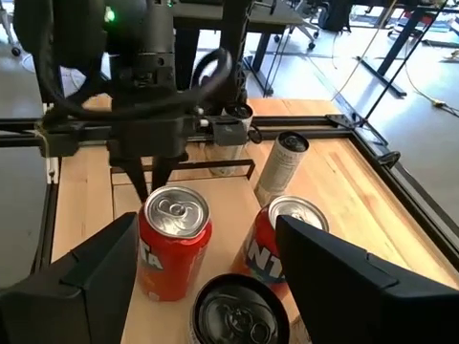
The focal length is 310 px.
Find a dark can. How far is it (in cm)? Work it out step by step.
Position in the image: (239, 314)
Endpoints: (192, 309), (283, 309)
Size in the image = 283 - 192 = 91 px
Real size ≈ 5.3 cm
Depth = focal length · real size / size in the image = 310 · 5.3 / 91 = 18.1 cm
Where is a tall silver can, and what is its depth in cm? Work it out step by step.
Position in the image: (290, 147)
Endpoints: (266, 162), (292, 176)
Size in the image = √((292 - 266)² + (176 - 162)²) = 30 px
Real size ≈ 5.2 cm
Depth = focal length · real size / size in the image = 310 · 5.2 / 30 = 53.7 cm
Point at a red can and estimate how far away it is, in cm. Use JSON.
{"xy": [175, 225], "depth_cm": 24.5}
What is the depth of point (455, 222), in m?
1.924
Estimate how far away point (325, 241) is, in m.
0.082
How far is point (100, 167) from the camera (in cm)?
64.1
